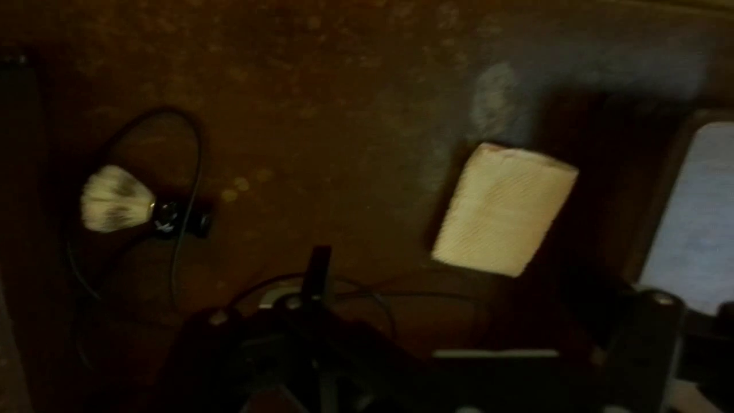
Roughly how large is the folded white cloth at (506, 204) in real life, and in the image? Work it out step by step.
Physical size ≈ 14.5 cm
Endpoints: (481, 271), (528, 150)
Size in the image = √((528 − 481)² + (271 − 150)²) = 130 px
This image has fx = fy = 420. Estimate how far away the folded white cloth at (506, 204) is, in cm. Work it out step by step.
Depth = focal length × physical size / size in the image = 420 × 14.5 / 130 = 46.8 cm
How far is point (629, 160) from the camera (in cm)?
40.3
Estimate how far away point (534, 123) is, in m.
0.445
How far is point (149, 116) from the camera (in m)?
0.378
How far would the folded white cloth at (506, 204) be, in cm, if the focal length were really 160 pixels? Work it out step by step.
Depth = focal length × physical size / size in the image = 160 × 14.5 / 130 = 17.8 cm
